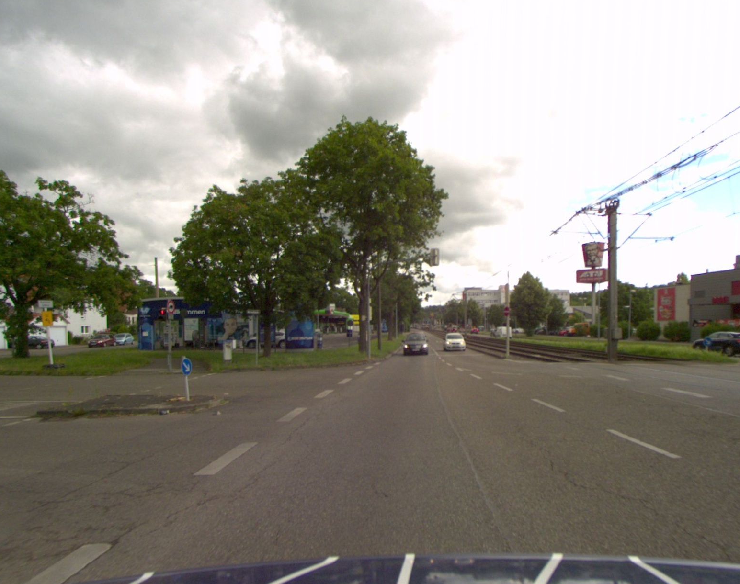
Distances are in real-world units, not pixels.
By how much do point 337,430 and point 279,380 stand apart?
31.4 feet

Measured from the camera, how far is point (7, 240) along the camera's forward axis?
2257 centimetres

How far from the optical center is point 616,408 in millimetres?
8412

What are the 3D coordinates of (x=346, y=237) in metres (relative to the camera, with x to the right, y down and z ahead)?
(-1.29, -3.15, 26.53)

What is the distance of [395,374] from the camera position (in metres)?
17.2

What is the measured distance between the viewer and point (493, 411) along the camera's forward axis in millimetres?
8709

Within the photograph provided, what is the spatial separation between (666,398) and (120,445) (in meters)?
11.0

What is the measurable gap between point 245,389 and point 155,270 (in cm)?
3396

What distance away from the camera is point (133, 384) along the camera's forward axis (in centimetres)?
1646

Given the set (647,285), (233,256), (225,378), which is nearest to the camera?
(225,378)

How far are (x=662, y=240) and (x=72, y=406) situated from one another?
76.9ft

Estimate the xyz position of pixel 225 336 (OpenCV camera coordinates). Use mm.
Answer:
(-9715, 3183, 30704)

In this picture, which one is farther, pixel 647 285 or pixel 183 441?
pixel 647 285

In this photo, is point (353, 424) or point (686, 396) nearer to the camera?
point (353, 424)

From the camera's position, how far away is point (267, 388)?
14474mm

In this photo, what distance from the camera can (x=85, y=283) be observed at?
23.9m

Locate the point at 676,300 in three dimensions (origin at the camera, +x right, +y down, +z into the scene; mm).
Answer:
(37601, 981, 50091)

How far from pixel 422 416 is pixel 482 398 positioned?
250 cm

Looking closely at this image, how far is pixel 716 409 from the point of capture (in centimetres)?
767

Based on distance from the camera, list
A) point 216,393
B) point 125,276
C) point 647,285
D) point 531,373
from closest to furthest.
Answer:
point 216,393, point 531,373, point 125,276, point 647,285

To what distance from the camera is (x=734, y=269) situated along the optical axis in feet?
139

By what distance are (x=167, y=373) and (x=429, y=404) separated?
545 inches
